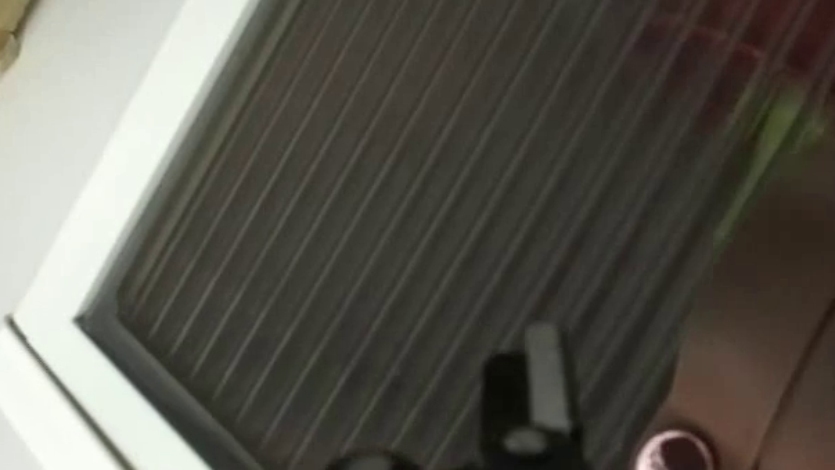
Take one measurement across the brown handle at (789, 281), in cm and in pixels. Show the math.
Real size ≈ 2.0 cm
Edge pixels: (727, 245), (830, 305)
Size in pixels = √((830 - 727)² + (305 - 245)²) = 119 px
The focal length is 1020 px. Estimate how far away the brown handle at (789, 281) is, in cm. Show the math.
Distance from the camera = focal length · real size / size in pixels = 1020 · 2.0 / 119 = 17.1 cm
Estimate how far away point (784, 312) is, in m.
0.168
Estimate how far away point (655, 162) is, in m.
0.202
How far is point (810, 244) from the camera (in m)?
0.169
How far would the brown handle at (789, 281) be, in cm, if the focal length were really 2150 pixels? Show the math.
Distance from the camera = focal length · real size / size in pixels = 2150 · 2.0 / 119 = 36.1 cm
